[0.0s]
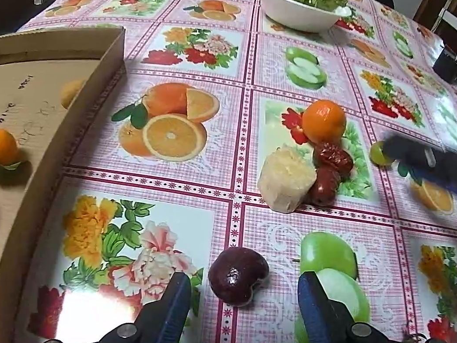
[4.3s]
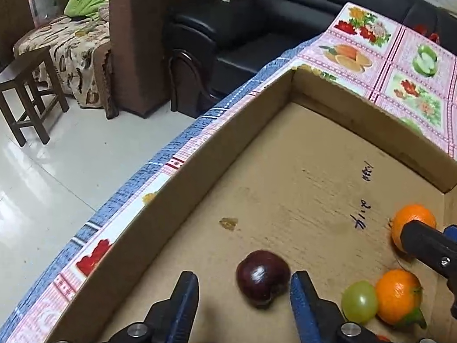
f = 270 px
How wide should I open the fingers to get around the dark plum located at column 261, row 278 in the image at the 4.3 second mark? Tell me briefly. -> About 1.1 inches.
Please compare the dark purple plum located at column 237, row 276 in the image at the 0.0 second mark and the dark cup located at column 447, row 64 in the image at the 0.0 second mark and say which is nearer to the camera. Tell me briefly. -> It looks like the dark purple plum is nearer.
